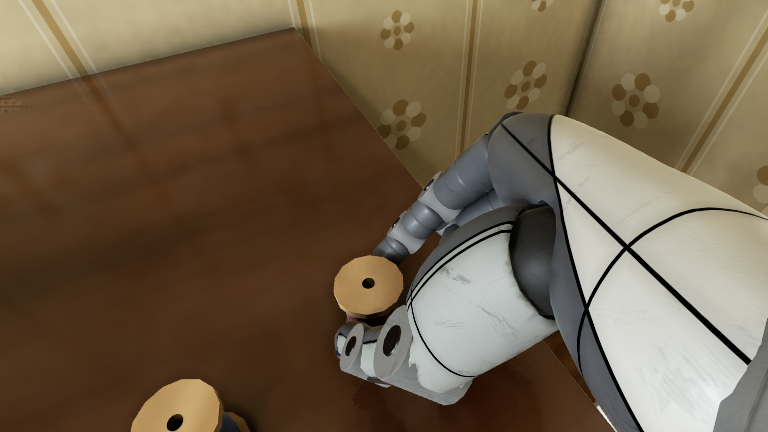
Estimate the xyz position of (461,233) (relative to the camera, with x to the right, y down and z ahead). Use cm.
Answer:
(1.8, 0.4, 9.5)

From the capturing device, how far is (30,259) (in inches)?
10.34

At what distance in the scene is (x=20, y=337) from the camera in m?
0.22

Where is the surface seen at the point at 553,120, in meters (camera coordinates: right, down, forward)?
(0.046, -0.026, 0.110)

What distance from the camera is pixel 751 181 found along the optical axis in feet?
1.88

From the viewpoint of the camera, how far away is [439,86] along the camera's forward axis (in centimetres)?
67.1

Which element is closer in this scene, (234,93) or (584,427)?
(584,427)

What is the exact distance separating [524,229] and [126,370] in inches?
8.45

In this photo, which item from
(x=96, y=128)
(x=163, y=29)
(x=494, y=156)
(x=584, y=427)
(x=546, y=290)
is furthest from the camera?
(x=163, y=29)

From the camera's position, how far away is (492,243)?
8.6 cm

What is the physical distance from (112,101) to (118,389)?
0.32 meters

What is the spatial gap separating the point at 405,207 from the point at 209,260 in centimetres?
13.0

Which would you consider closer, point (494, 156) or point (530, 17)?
point (494, 156)

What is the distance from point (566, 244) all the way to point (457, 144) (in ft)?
2.39

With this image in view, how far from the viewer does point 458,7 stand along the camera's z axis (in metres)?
0.59

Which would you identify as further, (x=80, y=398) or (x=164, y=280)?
(x=164, y=280)

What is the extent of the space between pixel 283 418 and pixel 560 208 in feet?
0.53

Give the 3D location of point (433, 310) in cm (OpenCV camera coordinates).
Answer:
(1.2, 2.2, 9.5)

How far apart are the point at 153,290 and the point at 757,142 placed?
732mm

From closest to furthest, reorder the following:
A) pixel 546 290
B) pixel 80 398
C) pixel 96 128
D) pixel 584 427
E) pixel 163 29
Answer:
1. pixel 546 290
2. pixel 584 427
3. pixel 80 398
4. pixel 96 128
5. pixel 163 29

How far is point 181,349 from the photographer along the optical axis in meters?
0.21

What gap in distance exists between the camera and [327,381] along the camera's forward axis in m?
0.19

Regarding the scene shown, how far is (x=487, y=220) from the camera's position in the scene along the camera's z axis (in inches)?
3.58
